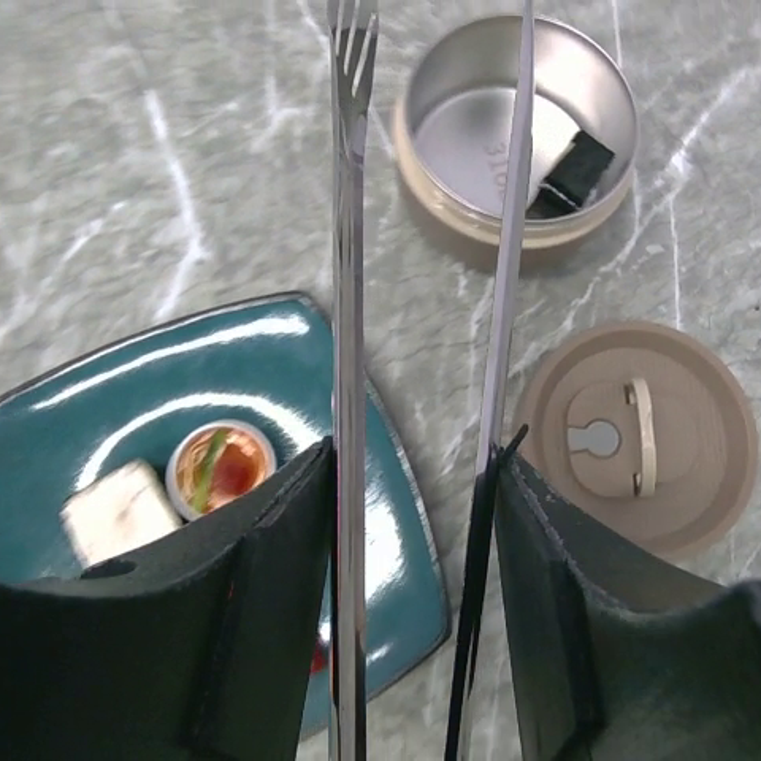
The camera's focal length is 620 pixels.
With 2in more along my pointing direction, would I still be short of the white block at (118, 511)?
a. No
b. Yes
a.
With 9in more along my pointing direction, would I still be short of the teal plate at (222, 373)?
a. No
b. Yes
a.
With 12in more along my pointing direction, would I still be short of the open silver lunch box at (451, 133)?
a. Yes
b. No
b.
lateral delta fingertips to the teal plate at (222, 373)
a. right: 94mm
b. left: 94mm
b.
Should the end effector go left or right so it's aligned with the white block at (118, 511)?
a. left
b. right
a.
